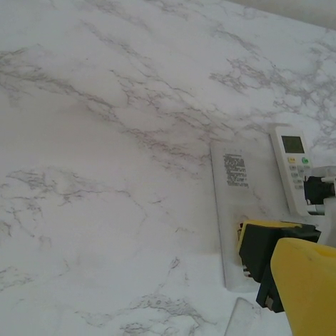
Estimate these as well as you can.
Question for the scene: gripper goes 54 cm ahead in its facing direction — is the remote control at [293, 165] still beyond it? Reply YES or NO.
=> NO
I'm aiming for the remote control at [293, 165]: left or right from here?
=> Right
